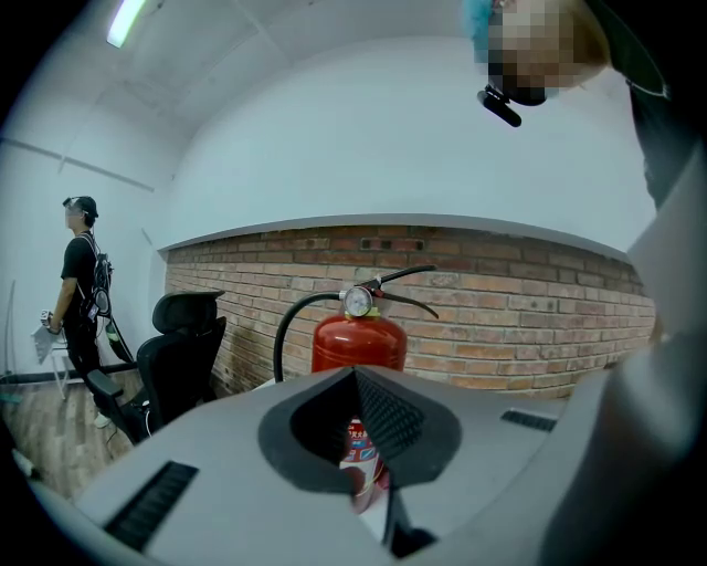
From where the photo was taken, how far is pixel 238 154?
72.5 cm

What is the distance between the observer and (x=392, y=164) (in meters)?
0.452

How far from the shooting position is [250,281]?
80.3 cm

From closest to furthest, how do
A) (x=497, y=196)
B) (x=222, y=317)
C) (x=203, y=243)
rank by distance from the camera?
(x=497, y=196) < (x=222, y=317) < (x=203, y=243)

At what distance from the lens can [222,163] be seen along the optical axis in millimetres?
780

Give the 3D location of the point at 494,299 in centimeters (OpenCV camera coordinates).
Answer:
(48.6, 5.1, 47.3)

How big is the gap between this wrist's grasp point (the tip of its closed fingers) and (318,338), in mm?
104

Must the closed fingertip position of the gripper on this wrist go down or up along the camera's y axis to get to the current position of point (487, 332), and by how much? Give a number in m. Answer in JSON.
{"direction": "down", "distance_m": 0.112}

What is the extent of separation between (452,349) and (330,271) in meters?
0.536

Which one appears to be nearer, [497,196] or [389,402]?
[389,402]

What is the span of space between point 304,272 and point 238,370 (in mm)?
738

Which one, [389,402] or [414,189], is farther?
[414,189]

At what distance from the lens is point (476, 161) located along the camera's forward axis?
14.66 inches

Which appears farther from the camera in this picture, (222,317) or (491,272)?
(222,317)

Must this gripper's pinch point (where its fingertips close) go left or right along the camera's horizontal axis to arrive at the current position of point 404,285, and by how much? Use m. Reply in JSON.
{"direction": "right", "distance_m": 0.175}

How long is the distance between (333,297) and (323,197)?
16.90 inches

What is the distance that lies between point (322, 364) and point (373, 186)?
498 mm

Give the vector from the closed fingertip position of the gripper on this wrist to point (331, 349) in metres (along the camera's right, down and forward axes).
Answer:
(-0.032, 0.023, 0.075)

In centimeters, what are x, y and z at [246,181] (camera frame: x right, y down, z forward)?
(-51.6, -49.9, 66.0)

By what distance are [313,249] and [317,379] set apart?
653mm

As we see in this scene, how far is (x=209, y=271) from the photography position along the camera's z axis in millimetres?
954

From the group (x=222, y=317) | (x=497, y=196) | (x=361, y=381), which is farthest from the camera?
(x=222, y=317)

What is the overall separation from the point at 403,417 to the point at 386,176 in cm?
56.3

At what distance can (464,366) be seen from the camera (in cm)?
48.5

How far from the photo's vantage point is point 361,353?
177 millimetres

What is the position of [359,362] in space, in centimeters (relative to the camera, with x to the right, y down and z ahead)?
(0.7, 8.6, 17.5)

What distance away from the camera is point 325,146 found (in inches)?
20.78
